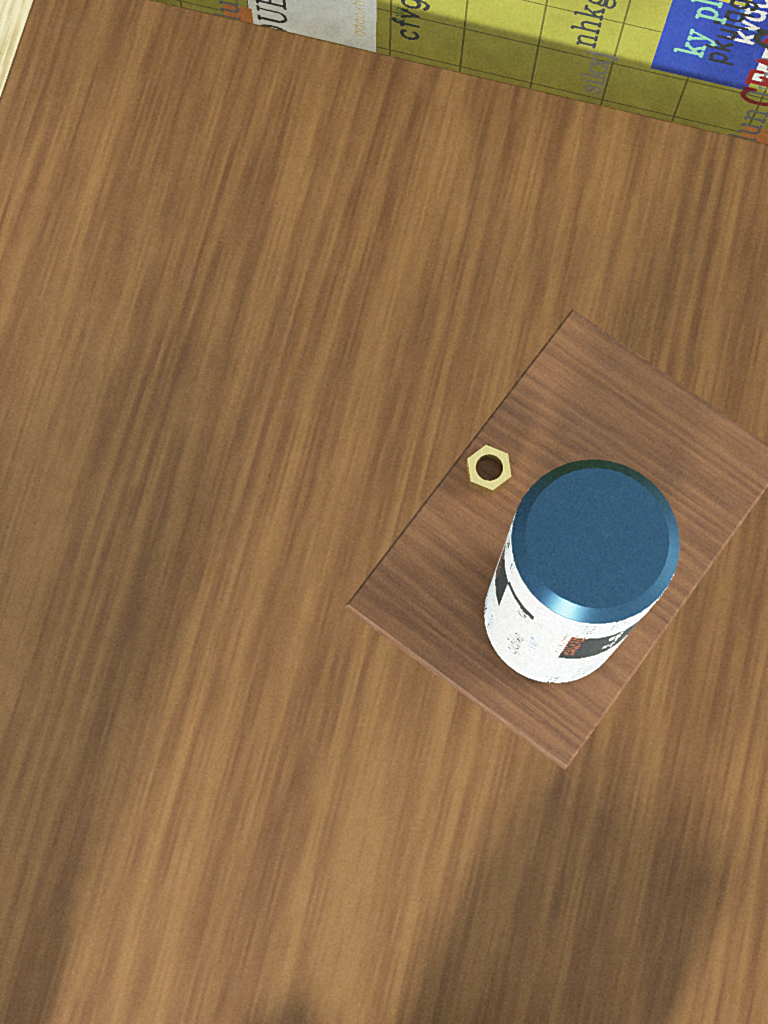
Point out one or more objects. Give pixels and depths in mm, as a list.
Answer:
- nut (494, 457): 668 mm

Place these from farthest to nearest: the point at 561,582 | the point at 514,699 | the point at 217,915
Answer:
the point at 217,915 > the point at 514,699 > the point at 561,582

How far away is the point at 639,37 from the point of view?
99.3 cm

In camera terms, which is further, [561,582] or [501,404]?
[501,404]

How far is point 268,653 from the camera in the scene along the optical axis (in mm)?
912

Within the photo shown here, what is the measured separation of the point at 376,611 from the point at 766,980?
0.36m

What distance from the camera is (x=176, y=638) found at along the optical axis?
2.997ft

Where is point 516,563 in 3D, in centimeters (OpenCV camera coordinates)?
(4.1, 1.6, 53.0)

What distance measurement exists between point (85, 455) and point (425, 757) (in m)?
0.25

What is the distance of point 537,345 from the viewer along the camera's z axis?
956 millimetres

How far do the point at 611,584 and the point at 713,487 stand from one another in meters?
0.16

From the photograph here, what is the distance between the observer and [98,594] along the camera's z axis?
0.92 meters

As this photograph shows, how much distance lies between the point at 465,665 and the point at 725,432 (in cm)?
14.1

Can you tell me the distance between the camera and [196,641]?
2.996ft

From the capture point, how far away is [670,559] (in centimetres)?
52.8

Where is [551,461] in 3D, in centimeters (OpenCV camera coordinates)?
(6.7, -2.0, 67.4)

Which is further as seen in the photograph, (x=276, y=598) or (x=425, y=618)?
(x=276, y=598)

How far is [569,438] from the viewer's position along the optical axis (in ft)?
2.22
